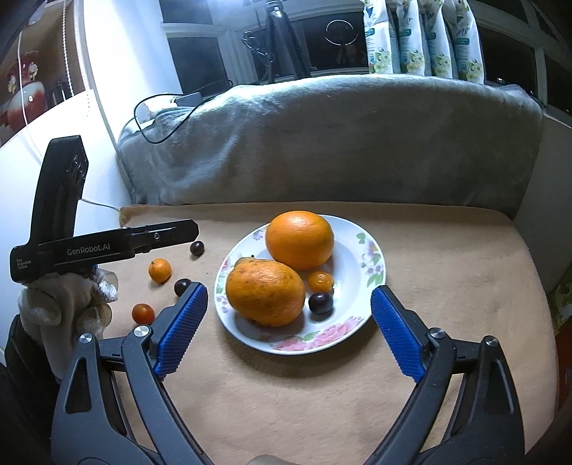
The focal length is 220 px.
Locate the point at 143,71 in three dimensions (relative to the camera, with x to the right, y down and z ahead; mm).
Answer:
(-432, -463, 429)

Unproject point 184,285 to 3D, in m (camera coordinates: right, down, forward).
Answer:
(-0.131, 0.076, 0.251)

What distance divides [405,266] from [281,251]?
0.459 feet

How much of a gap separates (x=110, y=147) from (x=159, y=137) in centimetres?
23.9

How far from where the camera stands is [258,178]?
0.316m

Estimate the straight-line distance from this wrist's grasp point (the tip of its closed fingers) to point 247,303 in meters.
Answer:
0.053

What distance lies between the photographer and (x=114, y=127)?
1.308ft

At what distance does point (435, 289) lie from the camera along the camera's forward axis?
7.31 inches

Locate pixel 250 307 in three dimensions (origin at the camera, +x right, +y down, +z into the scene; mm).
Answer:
(-30, 64, 164)

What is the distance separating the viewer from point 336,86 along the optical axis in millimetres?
216

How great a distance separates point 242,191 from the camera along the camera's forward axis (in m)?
0.341

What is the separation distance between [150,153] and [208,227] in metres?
0.217

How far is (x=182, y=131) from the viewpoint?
0.318m

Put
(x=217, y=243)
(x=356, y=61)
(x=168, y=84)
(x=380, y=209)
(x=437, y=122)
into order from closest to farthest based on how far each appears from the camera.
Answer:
(x=437, y=122)
(x=380, y=209)
(x=217, y=243)
(x=168, y=84)
(x=356, y=61)

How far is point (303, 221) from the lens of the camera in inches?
8.78

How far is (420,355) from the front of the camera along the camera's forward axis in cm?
5.9

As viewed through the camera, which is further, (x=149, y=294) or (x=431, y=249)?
(x=149, y=294)

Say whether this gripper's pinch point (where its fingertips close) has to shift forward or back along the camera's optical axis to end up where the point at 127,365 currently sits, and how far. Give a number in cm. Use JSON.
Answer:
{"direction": "back", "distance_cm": 8.2}

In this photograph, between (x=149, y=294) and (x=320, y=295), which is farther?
(x=149, y=294)

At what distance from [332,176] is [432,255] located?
0.166 metres

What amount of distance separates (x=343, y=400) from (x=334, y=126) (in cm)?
28.5

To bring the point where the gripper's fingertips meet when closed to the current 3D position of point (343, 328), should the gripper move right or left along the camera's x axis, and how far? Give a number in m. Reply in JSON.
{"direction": "right", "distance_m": 0.045}

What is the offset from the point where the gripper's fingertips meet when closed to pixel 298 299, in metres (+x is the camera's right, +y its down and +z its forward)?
(0.008, 0.024, 0.044)

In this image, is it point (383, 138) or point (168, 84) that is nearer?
point (383, 138)

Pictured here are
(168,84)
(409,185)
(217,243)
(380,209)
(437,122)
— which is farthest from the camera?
(168,84)

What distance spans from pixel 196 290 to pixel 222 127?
0.868ft

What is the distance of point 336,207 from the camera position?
30.9 centimetres
